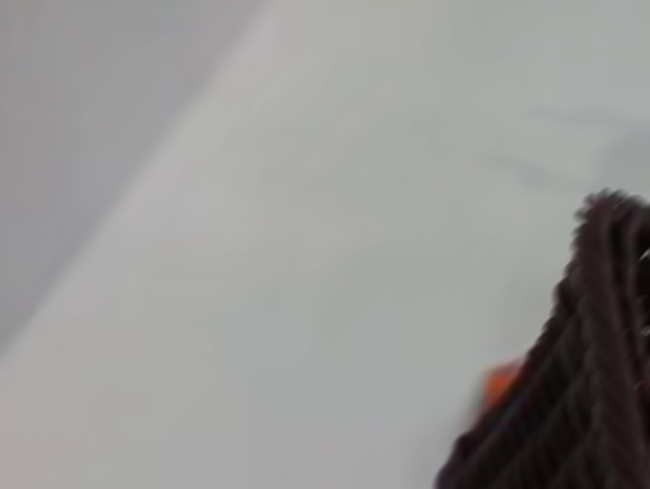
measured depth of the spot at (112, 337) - 27 in
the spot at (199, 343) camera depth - 26 in
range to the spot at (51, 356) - 27 in
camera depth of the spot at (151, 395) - 25 in
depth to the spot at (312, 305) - 27 in
